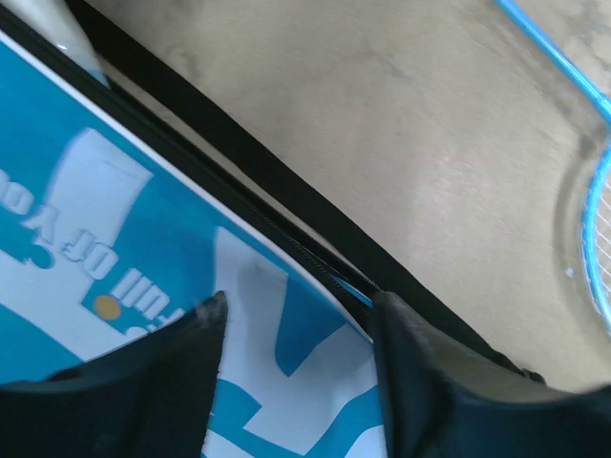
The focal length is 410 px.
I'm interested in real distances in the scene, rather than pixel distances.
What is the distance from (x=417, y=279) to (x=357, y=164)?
0.077 meters

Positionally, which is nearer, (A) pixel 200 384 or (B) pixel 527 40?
(A) pixel 200 384

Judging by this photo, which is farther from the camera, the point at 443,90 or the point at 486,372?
the point at 443,90

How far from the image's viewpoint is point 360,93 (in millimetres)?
244

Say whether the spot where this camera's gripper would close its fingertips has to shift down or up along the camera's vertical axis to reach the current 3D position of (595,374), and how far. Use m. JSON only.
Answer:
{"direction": "down", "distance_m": 0.066}

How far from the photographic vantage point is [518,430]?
0.058 metres

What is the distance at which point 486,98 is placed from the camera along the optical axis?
0.813 ft

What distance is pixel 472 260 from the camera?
0.803 feet

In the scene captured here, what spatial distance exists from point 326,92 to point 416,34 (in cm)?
6.7

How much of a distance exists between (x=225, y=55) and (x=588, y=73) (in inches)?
8.97

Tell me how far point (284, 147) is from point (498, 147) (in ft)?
0.434

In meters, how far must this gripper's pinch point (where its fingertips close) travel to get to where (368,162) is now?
0.121

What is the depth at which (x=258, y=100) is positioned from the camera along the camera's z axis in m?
0.241

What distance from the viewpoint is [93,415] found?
0.236 ft

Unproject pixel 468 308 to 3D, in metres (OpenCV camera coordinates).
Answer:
(0.099, 0.049, 0.244)

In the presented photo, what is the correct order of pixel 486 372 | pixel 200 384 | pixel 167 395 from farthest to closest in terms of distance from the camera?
pixel 200 384
pixel 167 395
pixel 486 372

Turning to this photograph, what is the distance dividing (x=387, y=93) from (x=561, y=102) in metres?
0.114

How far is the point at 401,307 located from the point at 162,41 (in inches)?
7.95

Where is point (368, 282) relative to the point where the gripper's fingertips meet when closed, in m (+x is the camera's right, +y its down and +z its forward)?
(0.036, 0.005, 0.091)

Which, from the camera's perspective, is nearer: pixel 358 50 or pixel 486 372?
pixel 486 372

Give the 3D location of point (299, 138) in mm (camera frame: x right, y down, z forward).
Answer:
(-3, -53, 241)

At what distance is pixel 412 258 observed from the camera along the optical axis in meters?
0.243

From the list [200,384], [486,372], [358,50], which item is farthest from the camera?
[358,50]

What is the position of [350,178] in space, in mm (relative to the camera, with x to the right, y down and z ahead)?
(27, -30, 242)

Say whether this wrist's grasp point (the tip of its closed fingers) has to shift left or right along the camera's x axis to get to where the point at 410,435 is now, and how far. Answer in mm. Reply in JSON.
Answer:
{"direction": "right", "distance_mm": 28}

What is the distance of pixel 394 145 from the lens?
24.4cm

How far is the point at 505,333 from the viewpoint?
0.245 meters
